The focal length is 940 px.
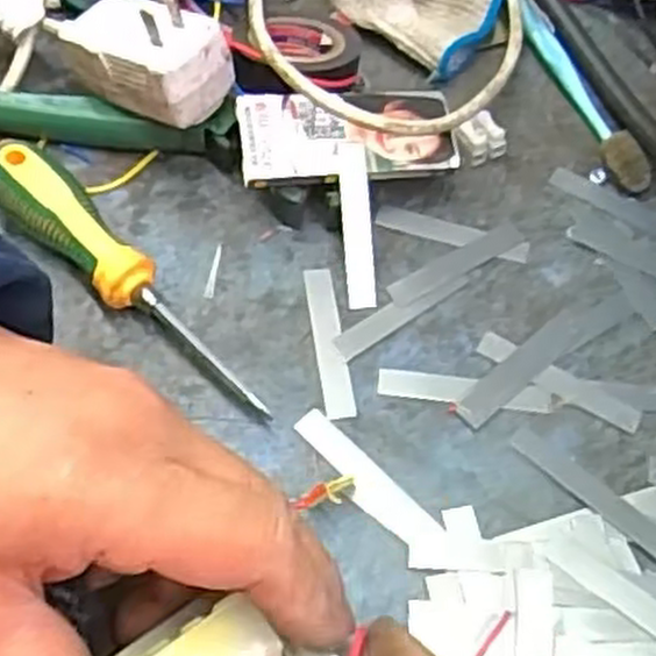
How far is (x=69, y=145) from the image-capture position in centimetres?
40.8

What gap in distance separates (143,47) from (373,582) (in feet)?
0.713

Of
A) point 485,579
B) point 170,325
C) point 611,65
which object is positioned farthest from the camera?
point 611,65

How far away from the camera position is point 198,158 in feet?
1.352

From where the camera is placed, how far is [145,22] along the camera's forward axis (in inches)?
14.24

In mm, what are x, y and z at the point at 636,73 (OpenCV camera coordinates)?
(152, -125, 452)

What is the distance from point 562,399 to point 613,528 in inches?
2.04

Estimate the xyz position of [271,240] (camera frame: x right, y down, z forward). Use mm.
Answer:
(-23, -37, 390)

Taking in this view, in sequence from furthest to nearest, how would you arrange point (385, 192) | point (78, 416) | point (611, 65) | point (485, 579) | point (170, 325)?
point (611, 65) > point (385, 192) > point (170, 325) > point (485, 579) > point (78, 416)

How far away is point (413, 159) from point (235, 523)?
20.3 cm

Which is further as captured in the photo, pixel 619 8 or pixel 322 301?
pixel 619 8

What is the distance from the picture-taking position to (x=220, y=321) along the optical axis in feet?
1.214

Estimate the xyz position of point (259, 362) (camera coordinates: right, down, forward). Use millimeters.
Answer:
(-26, 13, 359)

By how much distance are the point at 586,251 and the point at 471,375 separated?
0.081 m

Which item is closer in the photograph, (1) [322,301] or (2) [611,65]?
(1) [322,301]

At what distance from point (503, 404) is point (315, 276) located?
3.56 inches

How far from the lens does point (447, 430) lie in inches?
13.73

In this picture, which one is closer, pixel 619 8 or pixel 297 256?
pixel 297 256

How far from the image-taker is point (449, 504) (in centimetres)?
33.5

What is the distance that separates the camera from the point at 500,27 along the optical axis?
455 mm

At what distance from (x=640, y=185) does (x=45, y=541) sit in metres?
0.299

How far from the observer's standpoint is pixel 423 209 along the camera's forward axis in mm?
403

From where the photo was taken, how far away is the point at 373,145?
0.381 m
